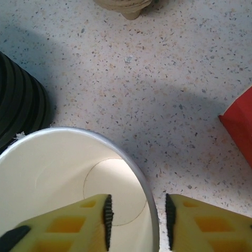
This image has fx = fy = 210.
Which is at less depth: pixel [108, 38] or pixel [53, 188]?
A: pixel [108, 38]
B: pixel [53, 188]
B
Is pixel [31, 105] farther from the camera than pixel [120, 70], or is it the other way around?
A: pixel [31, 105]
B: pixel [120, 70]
B
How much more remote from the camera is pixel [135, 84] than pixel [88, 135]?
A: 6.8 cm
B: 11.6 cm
B
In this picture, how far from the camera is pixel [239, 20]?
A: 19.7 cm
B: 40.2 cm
A
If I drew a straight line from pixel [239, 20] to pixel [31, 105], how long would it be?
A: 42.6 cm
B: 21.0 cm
B
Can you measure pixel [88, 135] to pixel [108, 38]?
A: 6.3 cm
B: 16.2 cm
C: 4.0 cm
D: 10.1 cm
B
